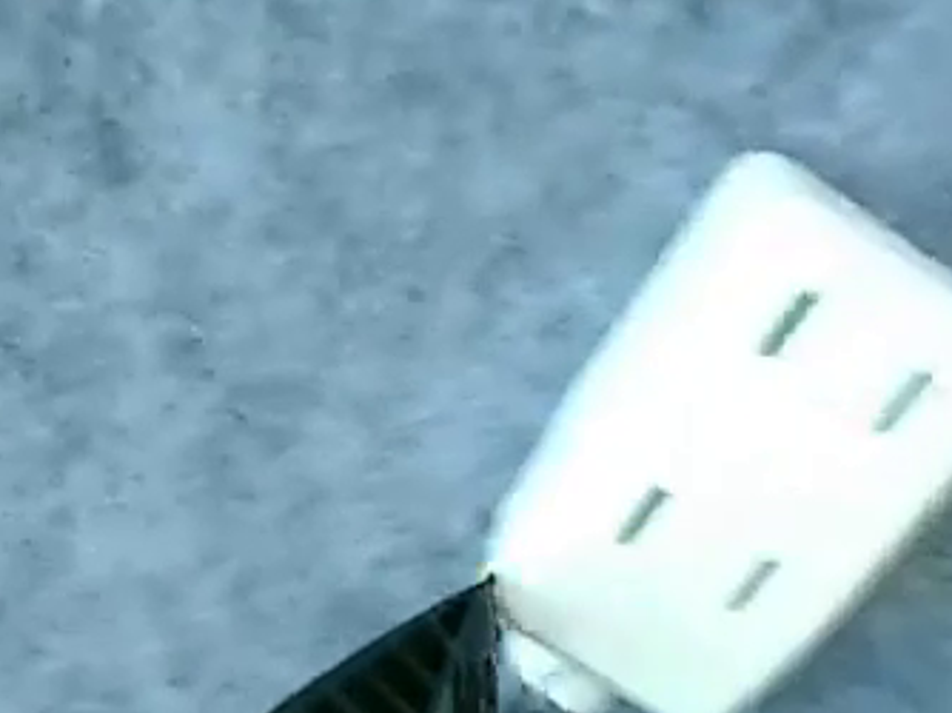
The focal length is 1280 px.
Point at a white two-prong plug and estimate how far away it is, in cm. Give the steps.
Position in the image: (805, 383)
Opposite edges: (585, 367), (880, 577)
Span in the image = √((880 − 585)² + (577 − 367)²) = 362 px
True span ≈ 3.3 cm
Distance from the camera = focal length × true span / span in the image = 1280 × 3.3 / 362 = 11.7 cm
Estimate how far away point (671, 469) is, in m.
0.113
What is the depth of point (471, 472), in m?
0.136
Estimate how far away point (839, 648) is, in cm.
14.4
